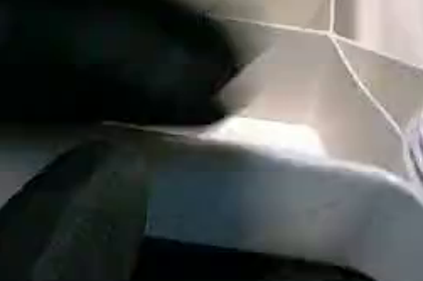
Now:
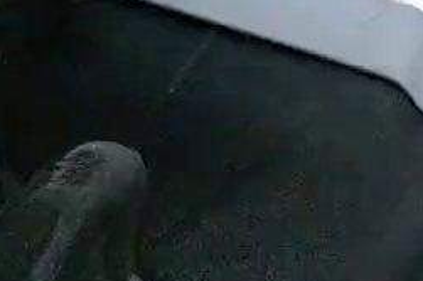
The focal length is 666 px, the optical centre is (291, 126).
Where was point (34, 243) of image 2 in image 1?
on the gripper
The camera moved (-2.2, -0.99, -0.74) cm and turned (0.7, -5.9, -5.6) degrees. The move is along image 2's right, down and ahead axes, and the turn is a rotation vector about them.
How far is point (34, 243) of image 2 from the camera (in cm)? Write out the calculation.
Same point in image 1: it moves with the camera, so can't triangulate
Depth ≈ 6.8 cm
